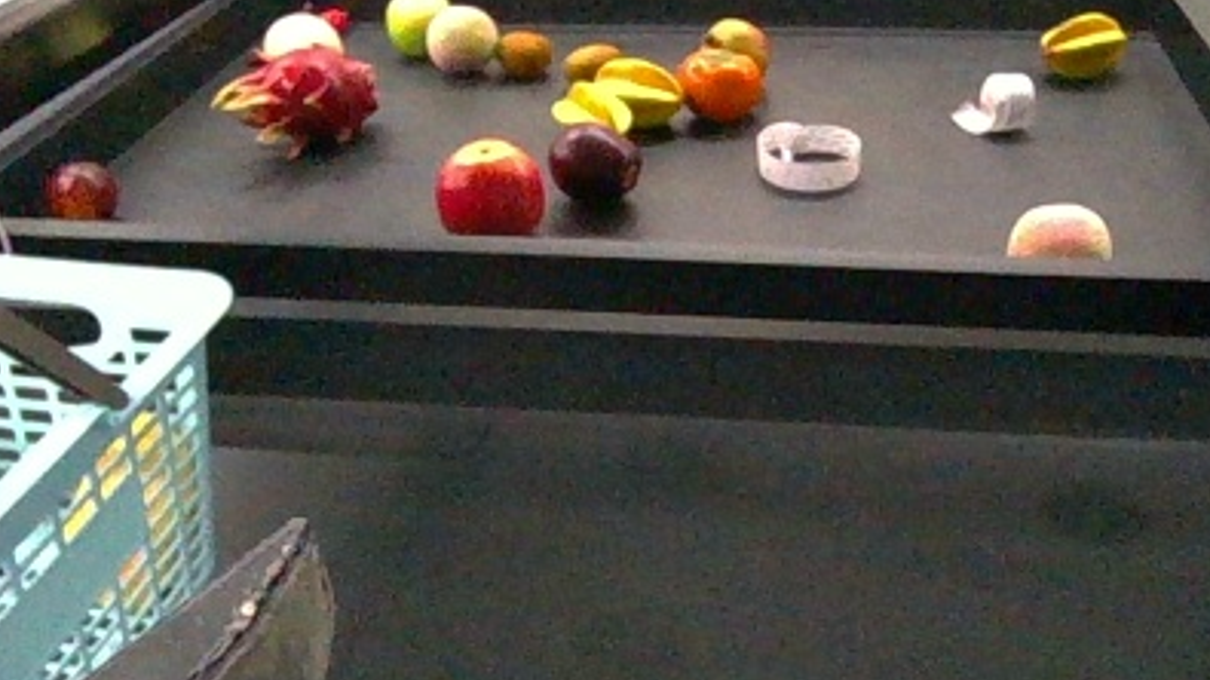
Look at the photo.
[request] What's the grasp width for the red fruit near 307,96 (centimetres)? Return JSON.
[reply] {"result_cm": 9.2}
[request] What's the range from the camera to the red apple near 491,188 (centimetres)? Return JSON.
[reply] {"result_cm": 103.0}
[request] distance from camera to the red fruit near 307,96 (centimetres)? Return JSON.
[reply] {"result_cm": 119.5}
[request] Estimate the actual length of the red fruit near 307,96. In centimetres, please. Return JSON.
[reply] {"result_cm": 13.7}
